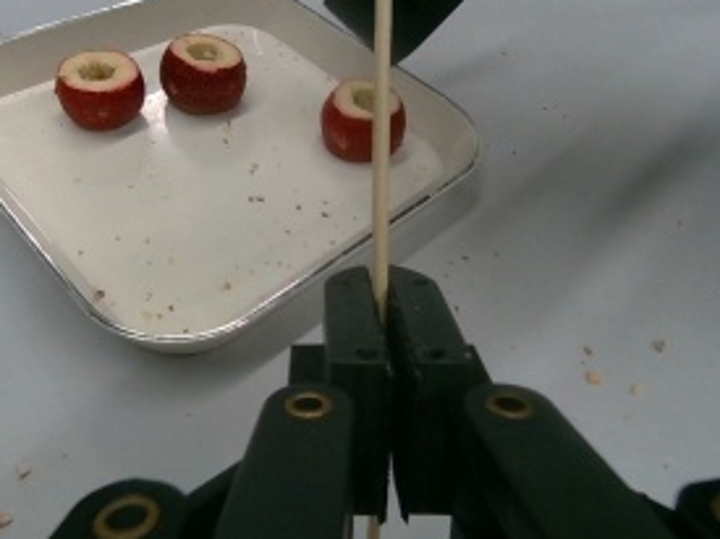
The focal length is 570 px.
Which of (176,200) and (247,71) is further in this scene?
(247,71)

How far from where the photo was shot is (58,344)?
0.149 metres

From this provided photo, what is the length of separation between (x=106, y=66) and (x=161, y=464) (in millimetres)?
141

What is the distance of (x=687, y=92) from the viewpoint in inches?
11.48

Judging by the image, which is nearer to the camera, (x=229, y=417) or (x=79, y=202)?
(x=229, y=417)

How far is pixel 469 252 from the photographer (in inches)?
7.78

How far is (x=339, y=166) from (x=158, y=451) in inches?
4.65

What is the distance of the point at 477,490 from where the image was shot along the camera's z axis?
0.069 m

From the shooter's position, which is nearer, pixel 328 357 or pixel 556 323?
pixel 328 357

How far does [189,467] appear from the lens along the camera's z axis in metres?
0.135

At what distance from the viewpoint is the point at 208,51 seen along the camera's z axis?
213 mm

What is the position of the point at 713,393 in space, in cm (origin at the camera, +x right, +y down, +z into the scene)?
(10.6, 3.8, 17.7)

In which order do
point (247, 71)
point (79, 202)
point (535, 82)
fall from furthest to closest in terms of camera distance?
point (535, 82), point (247, 71), point (79, 202)

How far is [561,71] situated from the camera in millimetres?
285

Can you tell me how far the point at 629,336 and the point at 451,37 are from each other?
0.176 m

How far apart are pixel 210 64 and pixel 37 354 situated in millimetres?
117

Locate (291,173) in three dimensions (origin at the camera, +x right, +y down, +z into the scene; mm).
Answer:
(-25, -34, 202)

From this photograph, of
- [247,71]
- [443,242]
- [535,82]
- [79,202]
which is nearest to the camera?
[79,202]

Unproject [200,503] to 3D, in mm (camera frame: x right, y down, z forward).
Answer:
(-18, 26, 62)

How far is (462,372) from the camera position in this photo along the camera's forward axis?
7.5 centimetres

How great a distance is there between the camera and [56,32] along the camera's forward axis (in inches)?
8.19

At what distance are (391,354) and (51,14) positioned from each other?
0.813ft

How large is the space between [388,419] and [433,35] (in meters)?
0.252
